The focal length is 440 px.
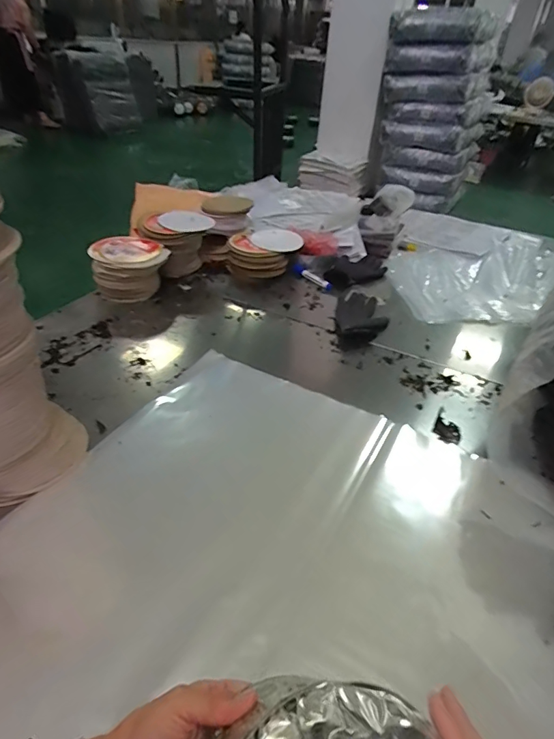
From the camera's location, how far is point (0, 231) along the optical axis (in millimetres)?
424

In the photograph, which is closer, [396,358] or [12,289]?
[12,289]

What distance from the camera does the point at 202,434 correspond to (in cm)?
67.4

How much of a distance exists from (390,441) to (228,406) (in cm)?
27.3

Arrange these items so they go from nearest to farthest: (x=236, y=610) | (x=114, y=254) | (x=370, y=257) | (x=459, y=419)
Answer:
1. (x=236, y=610)
2. (x=459, y=419)
3. (x=114, y=254)
4. (x=370, y=257)

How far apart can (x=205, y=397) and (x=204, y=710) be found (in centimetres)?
47.2

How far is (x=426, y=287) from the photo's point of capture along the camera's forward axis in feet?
3.739

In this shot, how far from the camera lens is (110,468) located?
61.7 centimetres

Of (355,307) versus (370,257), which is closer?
(355,307)

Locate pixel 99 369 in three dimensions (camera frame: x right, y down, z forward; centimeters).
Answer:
(-31.9, 0.1, 79.6)

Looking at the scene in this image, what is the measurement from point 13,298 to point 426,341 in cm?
77.3

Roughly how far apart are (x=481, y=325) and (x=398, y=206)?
0.469 m

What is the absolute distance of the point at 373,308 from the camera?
1.032 m

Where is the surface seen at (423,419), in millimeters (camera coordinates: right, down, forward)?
(255, 87, 769)

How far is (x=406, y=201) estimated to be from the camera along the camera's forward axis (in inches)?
50.49

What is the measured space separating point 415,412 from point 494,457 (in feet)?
0.533

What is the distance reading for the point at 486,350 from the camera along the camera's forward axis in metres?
0.946

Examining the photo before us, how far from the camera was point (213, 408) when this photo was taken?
0.715 meters

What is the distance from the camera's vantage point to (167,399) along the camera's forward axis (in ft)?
2.417

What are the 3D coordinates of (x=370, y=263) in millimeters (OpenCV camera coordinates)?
(263, -295, 1237)

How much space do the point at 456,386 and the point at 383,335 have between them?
0.195m

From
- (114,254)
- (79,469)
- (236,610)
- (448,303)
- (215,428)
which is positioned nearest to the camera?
(236,610)

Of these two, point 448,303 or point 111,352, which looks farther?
point 448,303
